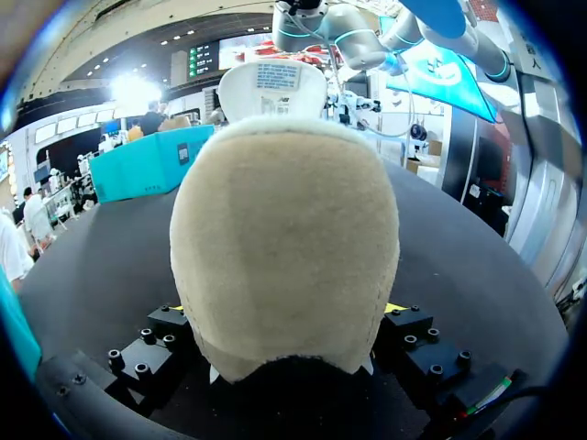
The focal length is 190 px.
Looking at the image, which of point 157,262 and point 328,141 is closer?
point 328,141

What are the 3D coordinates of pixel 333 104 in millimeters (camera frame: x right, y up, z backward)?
(572, 1638, -2248)

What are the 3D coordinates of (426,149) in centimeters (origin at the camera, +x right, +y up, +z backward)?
(188.9, 105.3, -209.9)

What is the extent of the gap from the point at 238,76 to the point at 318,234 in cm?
13.4

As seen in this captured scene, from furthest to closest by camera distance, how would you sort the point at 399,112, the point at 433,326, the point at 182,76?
1. the point at 182,76
2. the point at 399,112
3. the point at 433,326

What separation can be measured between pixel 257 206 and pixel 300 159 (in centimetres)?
1.4

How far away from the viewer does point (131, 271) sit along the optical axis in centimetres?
15.7

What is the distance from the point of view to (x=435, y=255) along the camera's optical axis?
0.572 ft

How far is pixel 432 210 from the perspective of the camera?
0.271m

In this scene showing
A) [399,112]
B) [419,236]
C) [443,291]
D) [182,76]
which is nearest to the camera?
[443,291]

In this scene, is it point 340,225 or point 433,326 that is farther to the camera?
point 433,326

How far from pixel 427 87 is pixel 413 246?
4.726 feet

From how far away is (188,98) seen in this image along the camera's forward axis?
4092 millimetres

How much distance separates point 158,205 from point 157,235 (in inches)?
4.95

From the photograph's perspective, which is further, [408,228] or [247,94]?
[408,228]

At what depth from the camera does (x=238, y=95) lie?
11.7 cm

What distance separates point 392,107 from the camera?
335.7 cm

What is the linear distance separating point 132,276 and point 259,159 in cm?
20.9

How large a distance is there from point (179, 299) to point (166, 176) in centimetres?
33.6

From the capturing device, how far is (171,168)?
1.225 ft

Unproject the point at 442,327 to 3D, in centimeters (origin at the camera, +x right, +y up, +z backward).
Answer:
(11.7, -8.0, -10.0)

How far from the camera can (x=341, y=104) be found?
8.155 feet

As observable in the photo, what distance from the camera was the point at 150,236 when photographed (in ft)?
0.714
